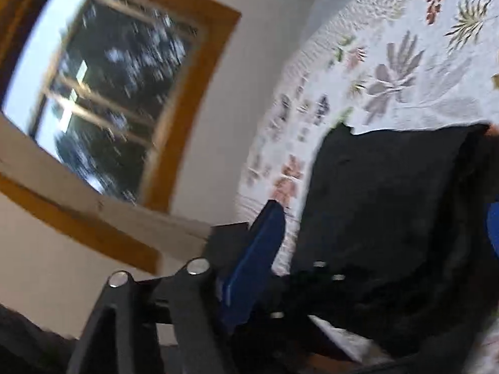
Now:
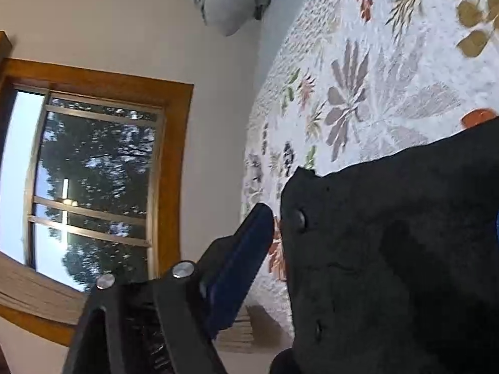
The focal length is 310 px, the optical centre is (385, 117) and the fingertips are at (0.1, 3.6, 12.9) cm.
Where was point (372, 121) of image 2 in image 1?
[411, 105]
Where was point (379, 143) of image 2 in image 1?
[412, 123]
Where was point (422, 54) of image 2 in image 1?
[466, 71]
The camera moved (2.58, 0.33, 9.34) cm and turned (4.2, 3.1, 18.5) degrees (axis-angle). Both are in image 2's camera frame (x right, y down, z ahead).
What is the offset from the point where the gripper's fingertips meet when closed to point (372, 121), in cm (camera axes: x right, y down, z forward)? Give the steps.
Match in image 1: (411, 105)
Lens distortion: small
Corrected for the turn = (411, 105) rotated by (-4.2, -3.1, -18.5) degrees = (393, 122)
Parallax in x = 393 - 372 = 21 px
Pixels from centre = 393 - 385 = 8 px
Depth = (focal length * move right - pixels from centre * move ahead) / parallax = (310 * 2.58 - 8 * 9.34) / 21 = (799.8 - 74.72) / 21 = 725.08 / 21 = 34.5 cm
Right of the camera = (x - centre x) * depth / focal length = (372 - 385) * 34.5 / 310 = -1.4 cm
Down from the camera = (y - centre y) * depth / focal length = (121 - 117) * 34.5 / 310 = 0.4 cm
From the fingertips = (right, down, depth) - fingertips = (-1.4, 0.4, 34.5) - (0.1, 3.6, 12.9) = (-1.5, -3.2, 21.6) cm
Between the fingers? no
